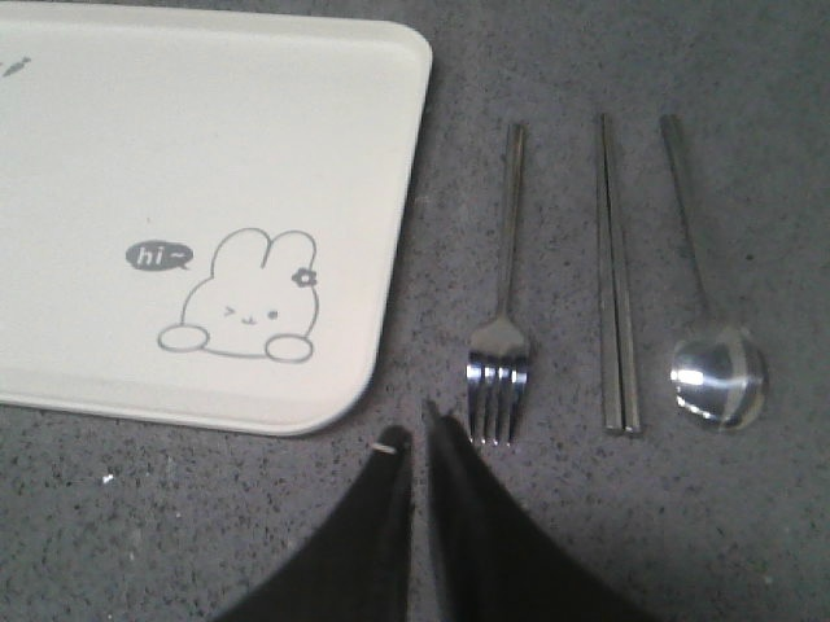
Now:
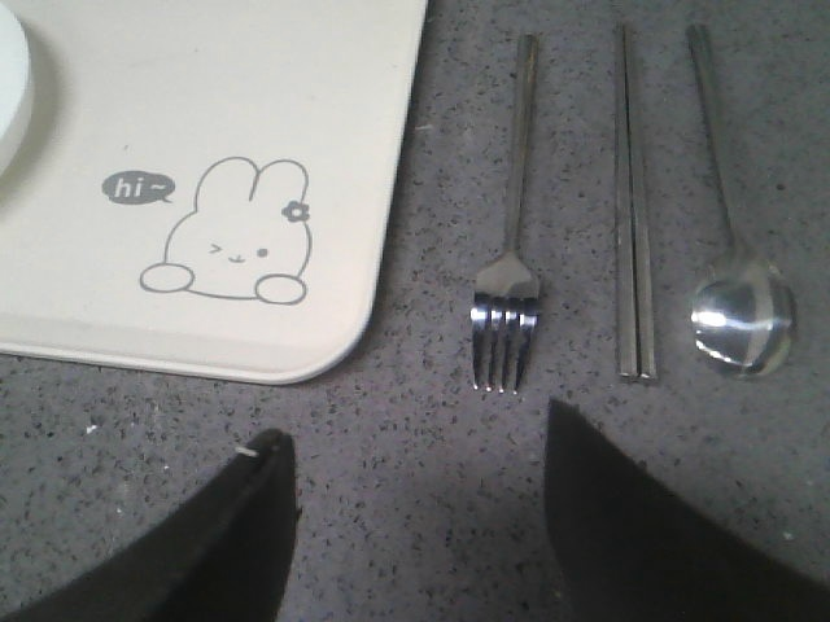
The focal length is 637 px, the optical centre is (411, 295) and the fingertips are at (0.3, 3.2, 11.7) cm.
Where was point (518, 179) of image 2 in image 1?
[509, 249]
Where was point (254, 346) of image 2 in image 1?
[264, 401]
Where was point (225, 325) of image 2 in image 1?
[236, 382]
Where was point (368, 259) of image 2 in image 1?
[371, 321]
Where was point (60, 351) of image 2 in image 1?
[82, 405]
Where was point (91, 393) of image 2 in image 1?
[109, 445]
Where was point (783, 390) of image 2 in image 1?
[759, 443]
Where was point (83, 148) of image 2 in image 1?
[109, 220]
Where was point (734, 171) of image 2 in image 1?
[706, 243]
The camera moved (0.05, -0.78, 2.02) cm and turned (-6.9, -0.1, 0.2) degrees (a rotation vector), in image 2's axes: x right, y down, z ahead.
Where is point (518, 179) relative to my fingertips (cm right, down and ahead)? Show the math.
Same point in image 1: (509, 249)
Lens distortion: small
With the camera's turn undone = (509, 249) rotated by (6.9, 0.1, -0.2) degrees = (511, 170)
Disparity in y = 170 - 179 = -9 px, too small to triangulate
Depth ≈ 27.4 cm
Right of the camera = (x - centre x) · depth / focal length = (518 - 411) · 27.4 / 637 = 4.6 cm
Down from the camera = (y - centre y) · depth / focal length = (179 - 295) · 27.4 / 637 = -5.0 cm
From the fingertips = (right, down, depth) - fingertips = (4.6, -5.0, 27.4) - (0.3, 3.2, 11.7) = (4.3, -8.2, 15.7) cm
Between the fingers? no
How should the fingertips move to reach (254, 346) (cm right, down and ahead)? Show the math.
Same point in image 1: (264, 401)
Lens distortion: small
With the camera's turn undone = (264, 401) rotated by (6.9, 0.1, -0.2) degrees = (267, 324)
Disparity in y = 324 - 346 = -22 px
Pixels from centre = 324 - 295 = 29 px
Depth = (focal length · move down - pixels from centre · move ahead) / disparity = (637 · (-0.78) - 29 · 2.02) / (-22) = (-496.86 - 58.58) / (-22) = -555.44 / (-22) = 25.2 cm
Right of the camera = (x - centre x) · depth / focal length = (254 - 411) · 25.2 / 637 = -6.2 cm
Down from the camera = (y - centre y) · depth / focal length = (346 - 295) · 25.2 / 637 = 2.0 cm
From the fingertips = (right, down, depth) - fingertips = (-6.2, 2.0, 25.2) - (0.3, 3.2, 11.7) = (-6.5, -1.2, 13.5) cm
Between the fingers? no
